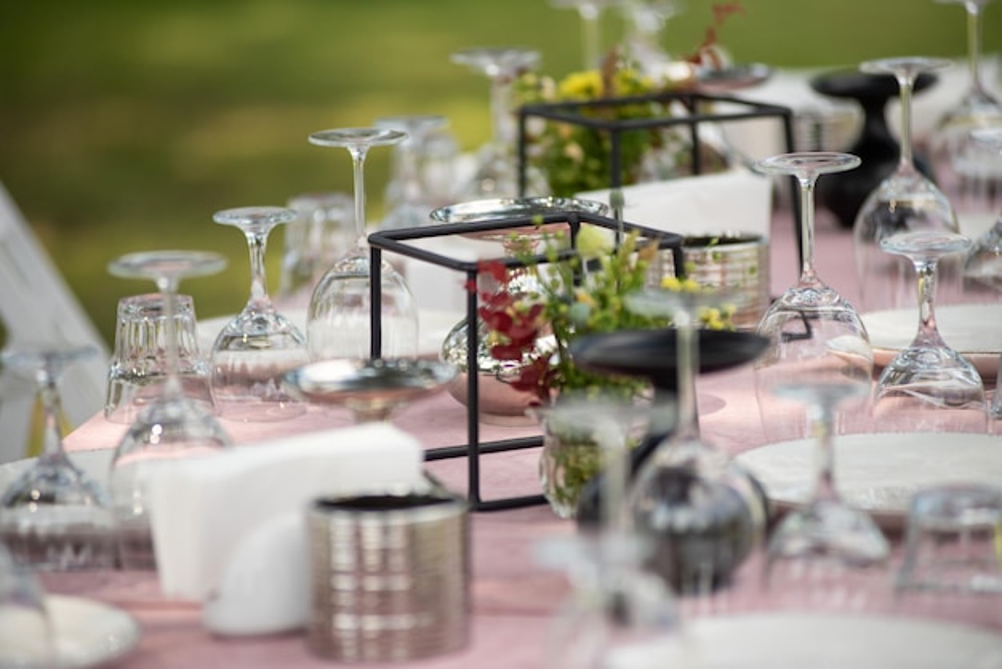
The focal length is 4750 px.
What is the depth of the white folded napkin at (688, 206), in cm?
343.1
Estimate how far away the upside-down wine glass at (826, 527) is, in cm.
256.7
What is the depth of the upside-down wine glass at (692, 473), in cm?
256.5
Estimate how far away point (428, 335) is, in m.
3.301
